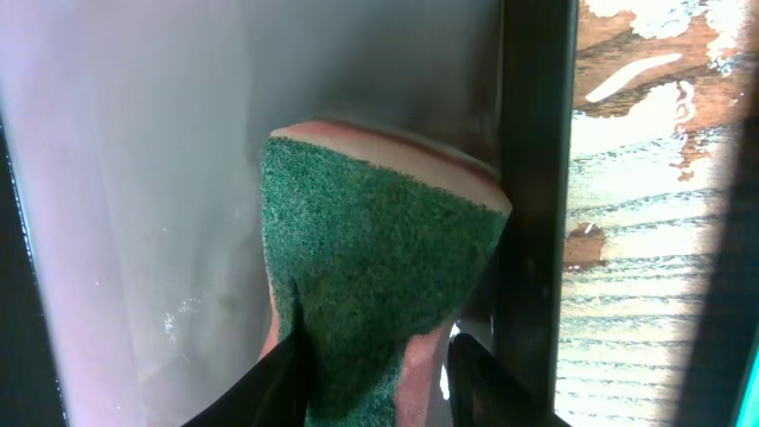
What lateral and vertical jog brings the TCP onto the line toward the sponge?
=> right by 0.2 cm, up by 3.9 cm
Range to the sponge?
=> roughly 7.5 cm
